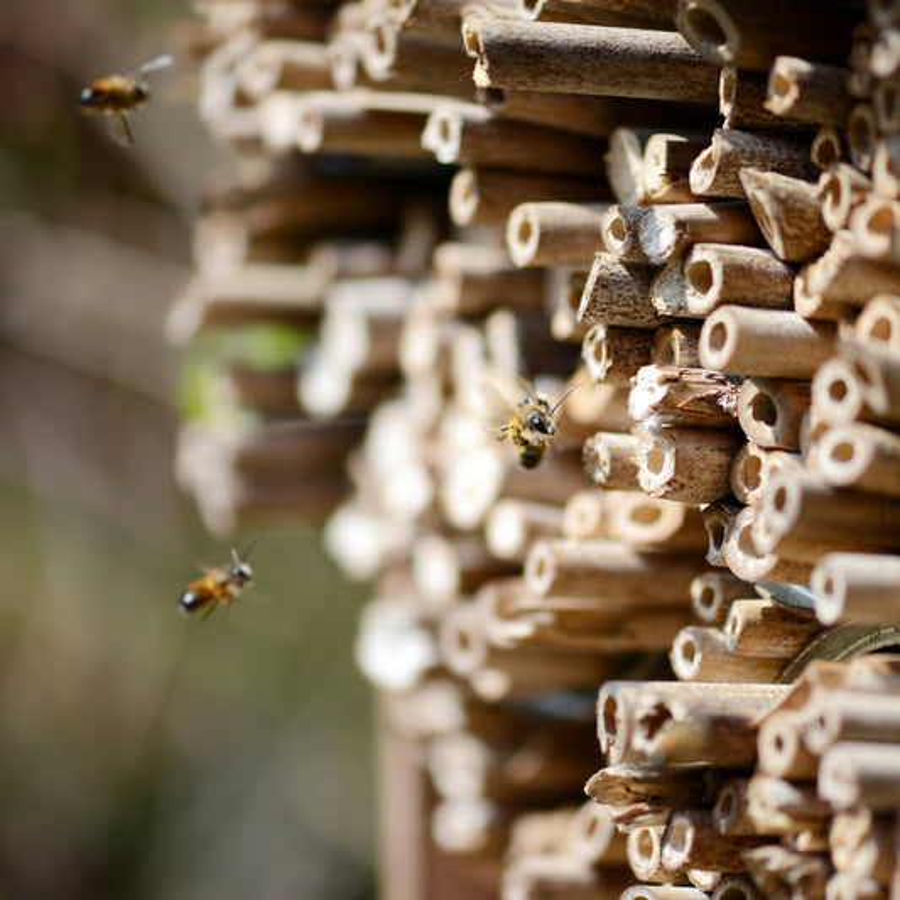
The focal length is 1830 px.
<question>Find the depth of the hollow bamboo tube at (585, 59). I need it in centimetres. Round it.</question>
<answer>Somewhere near 26 centimetres.</answer>
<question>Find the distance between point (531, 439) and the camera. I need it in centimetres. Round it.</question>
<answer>30 centimetres from the camera.</answer>
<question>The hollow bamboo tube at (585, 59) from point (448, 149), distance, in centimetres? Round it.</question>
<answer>My estimate is 3 centimetres.</answer>
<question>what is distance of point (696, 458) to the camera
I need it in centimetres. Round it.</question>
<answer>Approximately 25 centimetres.</answer>
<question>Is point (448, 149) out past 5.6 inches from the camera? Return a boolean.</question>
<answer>true</answer>
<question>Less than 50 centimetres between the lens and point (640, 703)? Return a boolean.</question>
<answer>true</answer>
